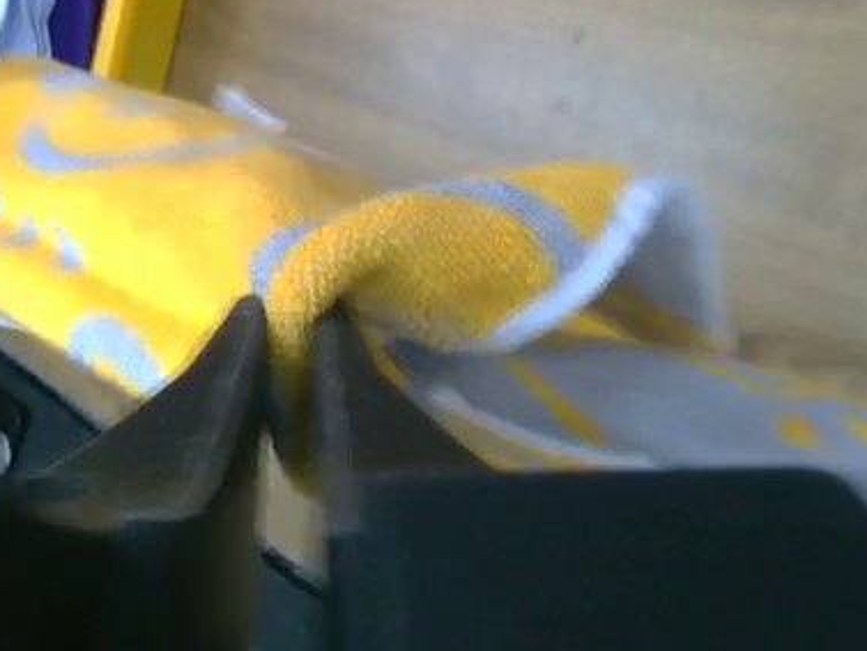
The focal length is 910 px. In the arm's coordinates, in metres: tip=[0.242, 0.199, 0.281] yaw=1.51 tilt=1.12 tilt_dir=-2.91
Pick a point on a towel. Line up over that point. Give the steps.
Towel: pixel (543, 304)
Spot straight below the gripper: (640, 335)
Error right in the picture: about 0.036 m, after correcting for the viewing angle (in raw pixels, the point is left of the landing spot)
Error up in the picture: about 0.001 m
Picture right, in the arm's axes = (cos(yaw), sin(yaw)) = (cos(1.51), sin(1.51)) = (0.061, 0.998)
Picture up, in the arm's axes = (-sin(yaw), cos(yaw)) = (-0.998, 0.061)
Move = error right * picture right + error up * picture up = 0.036 * (0.061, 0.998) + 0.001 * (-0.998, 0.061) = (0.001, 0.036) m
Target = tip + move = (0.242, 0.199) + (0.001, 0.036) = (0.243, 0.235) m
Distance to move = sqrt(0.001^2 + 0.036^2) = 0.036 m
Already lined up (within 0.02 m)? 0.036 >= 0.02, so no
